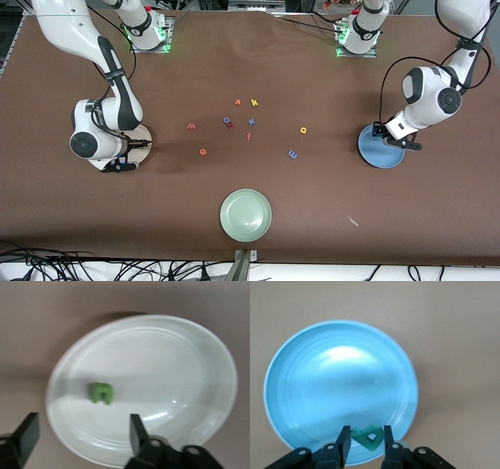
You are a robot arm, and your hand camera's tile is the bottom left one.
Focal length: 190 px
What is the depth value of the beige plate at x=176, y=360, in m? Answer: 0.201 m
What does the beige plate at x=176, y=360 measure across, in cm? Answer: 19.2 cm
